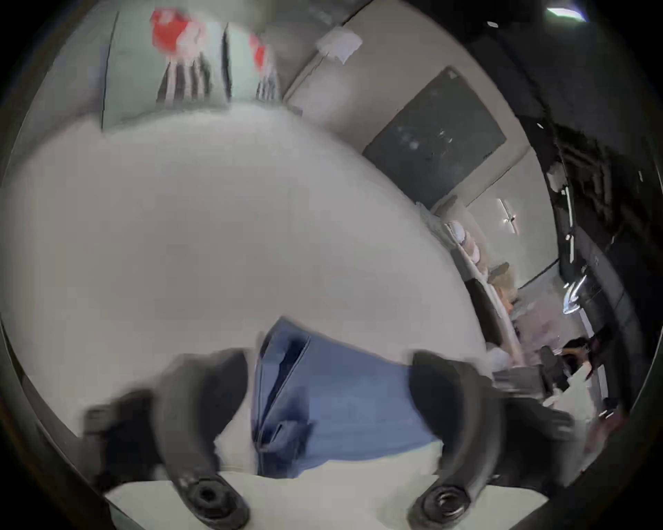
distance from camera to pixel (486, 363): 24.7in
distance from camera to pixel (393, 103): 76.3in
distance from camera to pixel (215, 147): 11.7in
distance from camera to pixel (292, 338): 7.7in
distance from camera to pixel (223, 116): 15.5in
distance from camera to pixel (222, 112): 15.9in
